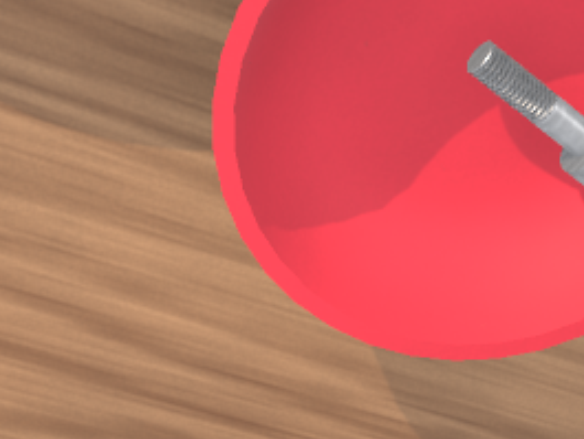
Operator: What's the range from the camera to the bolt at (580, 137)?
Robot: approximately 18.5 cm
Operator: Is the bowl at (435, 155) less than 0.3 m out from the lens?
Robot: yes
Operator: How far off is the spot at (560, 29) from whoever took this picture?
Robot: approximately 18.7 cm
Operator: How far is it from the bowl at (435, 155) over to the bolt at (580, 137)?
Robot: approximately 2.4 cm
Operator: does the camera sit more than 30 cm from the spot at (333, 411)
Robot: no
